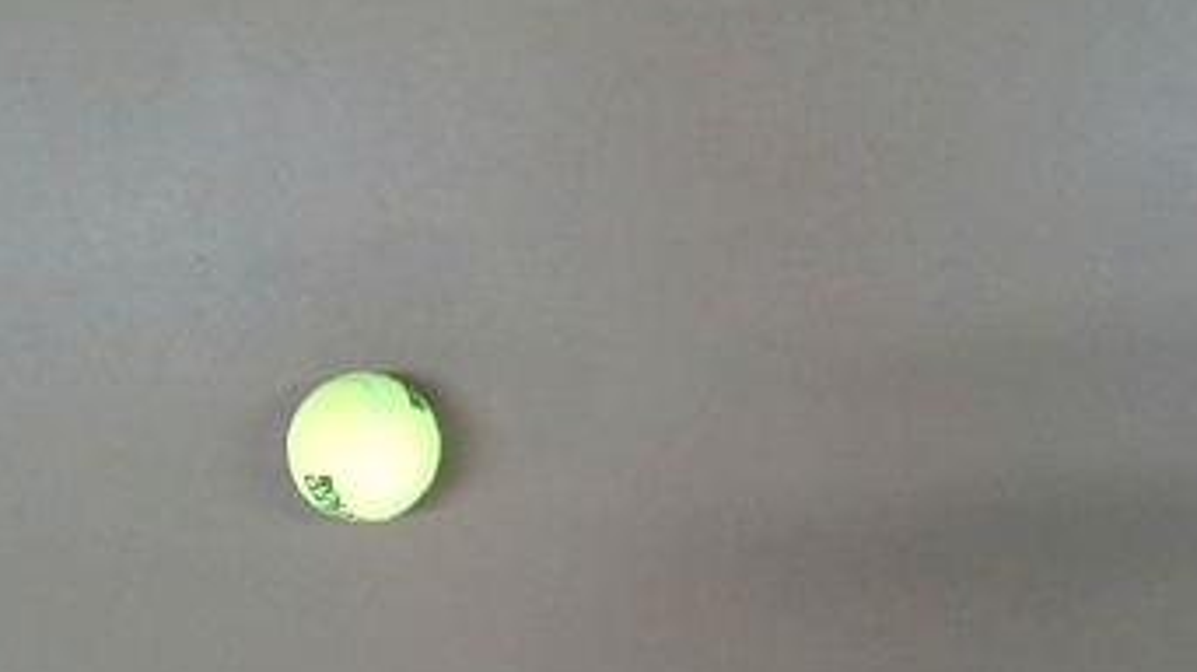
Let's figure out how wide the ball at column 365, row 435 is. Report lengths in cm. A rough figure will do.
7 cm.
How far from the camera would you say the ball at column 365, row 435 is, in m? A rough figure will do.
0.60 m.
